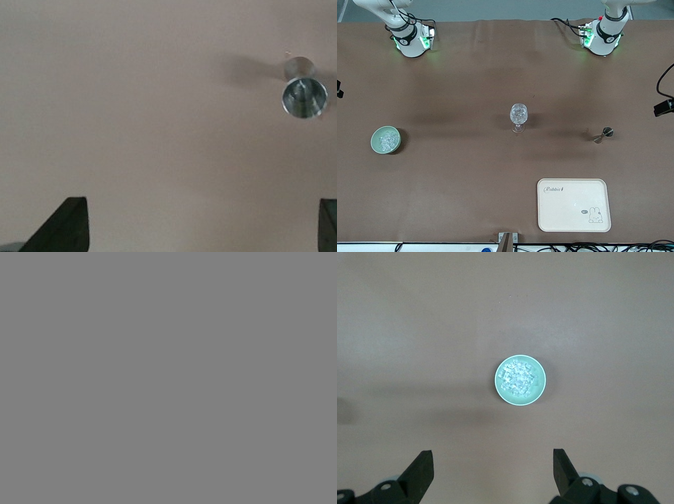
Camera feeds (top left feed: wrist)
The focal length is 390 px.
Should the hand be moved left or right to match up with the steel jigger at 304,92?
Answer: The answer is right.
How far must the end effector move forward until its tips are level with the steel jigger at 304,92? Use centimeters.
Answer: 25.8 centimeters along the approach axis.
